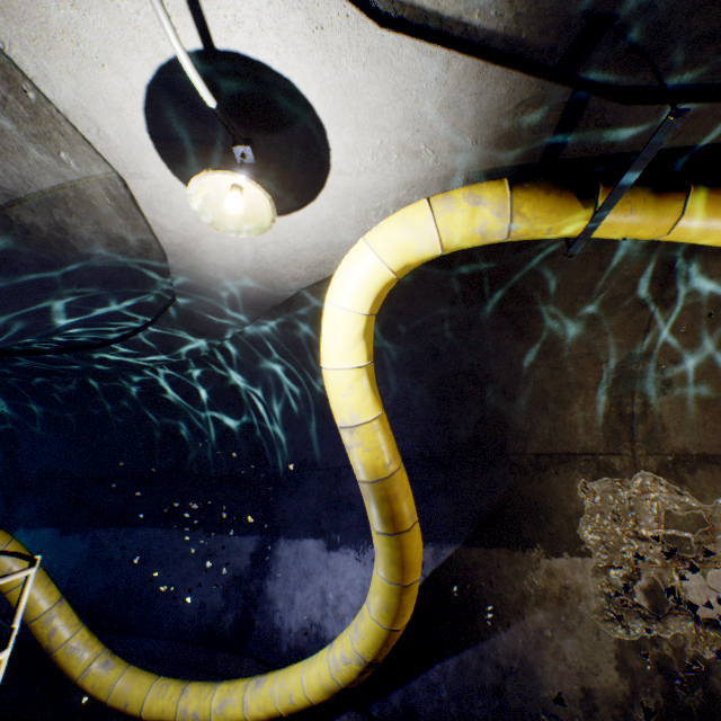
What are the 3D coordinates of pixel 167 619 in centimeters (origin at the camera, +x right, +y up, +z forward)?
(-324, -434, 605)

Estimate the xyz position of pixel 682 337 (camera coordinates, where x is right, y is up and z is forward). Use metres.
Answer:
(3.18, 0.23, 3.57)

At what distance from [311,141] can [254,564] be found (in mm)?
5953

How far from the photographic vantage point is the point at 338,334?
2.74 m

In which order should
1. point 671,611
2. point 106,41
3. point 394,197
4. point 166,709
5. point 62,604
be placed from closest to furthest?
point 106,41
point 394,197
point 671,611
point 166,709
point 62,604

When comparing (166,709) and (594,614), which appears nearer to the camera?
(594,614)

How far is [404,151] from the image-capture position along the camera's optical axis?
229cm

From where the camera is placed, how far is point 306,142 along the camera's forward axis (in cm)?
224

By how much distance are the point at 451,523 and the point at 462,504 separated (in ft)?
0.77

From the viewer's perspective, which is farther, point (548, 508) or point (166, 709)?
point (166, 709)

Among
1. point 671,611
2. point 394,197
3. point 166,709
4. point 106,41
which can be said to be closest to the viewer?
point 106,41

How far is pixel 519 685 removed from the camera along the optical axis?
3199 mm

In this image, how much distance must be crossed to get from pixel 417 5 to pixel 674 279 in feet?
10.4

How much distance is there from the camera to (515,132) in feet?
7.11

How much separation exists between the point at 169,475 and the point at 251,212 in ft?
21.0

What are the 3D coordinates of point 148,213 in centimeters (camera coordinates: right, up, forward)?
(-165, 114, 279)

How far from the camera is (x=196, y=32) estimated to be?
5.69 ft

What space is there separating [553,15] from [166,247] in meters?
3.05

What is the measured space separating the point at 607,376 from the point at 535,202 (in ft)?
7.57

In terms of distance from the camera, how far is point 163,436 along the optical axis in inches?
273

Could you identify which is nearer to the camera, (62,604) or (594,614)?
(594,614)

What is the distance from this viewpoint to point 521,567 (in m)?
3.50

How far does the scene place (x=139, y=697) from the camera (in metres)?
4.39
